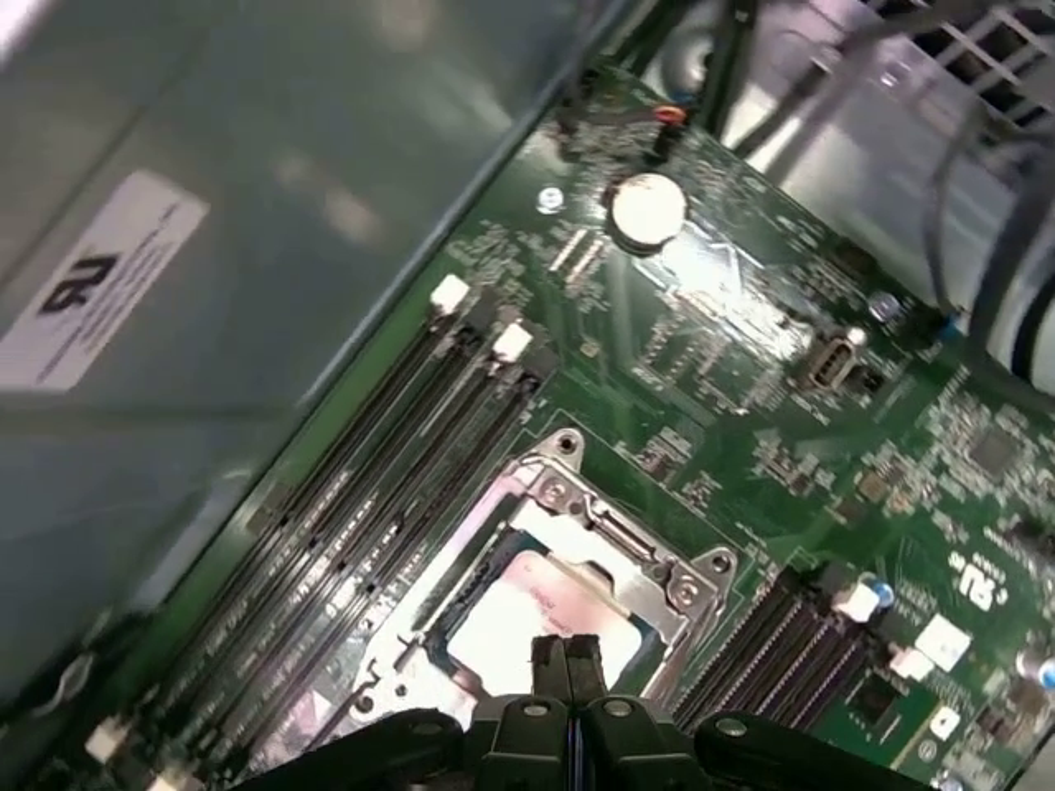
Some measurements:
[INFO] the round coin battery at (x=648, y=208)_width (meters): 0.021
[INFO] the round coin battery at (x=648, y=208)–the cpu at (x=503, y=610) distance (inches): 4.7
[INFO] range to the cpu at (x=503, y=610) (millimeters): 180
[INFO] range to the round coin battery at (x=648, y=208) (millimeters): 183
